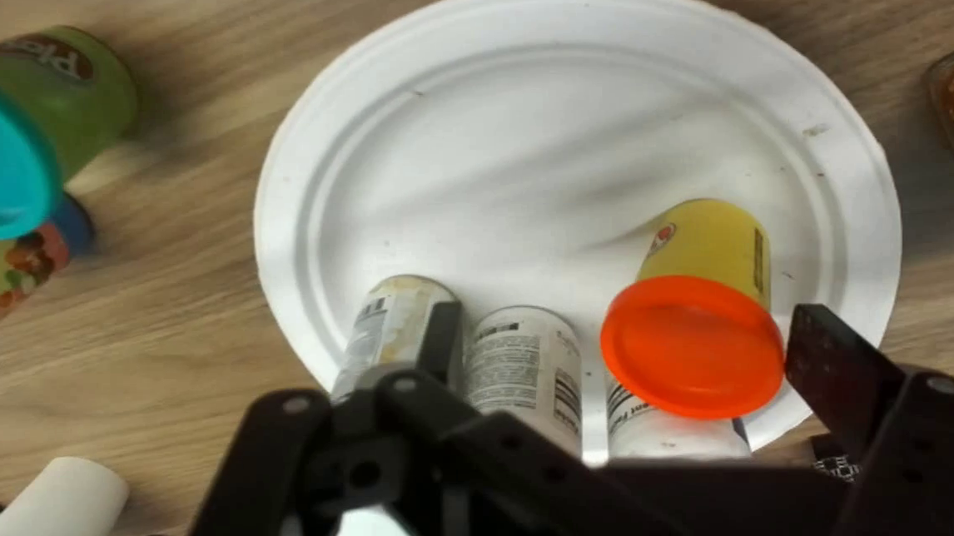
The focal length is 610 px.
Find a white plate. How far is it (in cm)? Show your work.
Position in the image: (552, 106)
Edges: (285, 333), (840, 93)
Size in the image = √((840 − 285)² + (333 − 93)²) = 605 px
Real size ≈ 20.5 cm
Depth = focal length × real size / size in the image = 610 × 20.5 / 605 = 20.7 cm
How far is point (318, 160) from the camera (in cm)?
19.3
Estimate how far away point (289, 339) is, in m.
0.24
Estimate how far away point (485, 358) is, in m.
0.22
